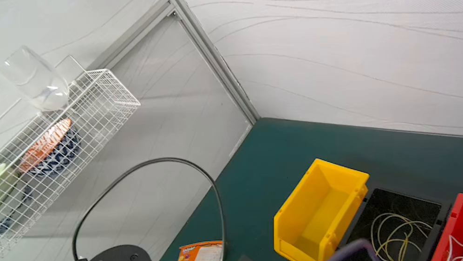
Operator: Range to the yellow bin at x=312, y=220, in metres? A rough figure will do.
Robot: 0.62
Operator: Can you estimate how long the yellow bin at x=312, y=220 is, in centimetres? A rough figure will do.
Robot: 19
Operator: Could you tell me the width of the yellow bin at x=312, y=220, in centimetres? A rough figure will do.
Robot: 12
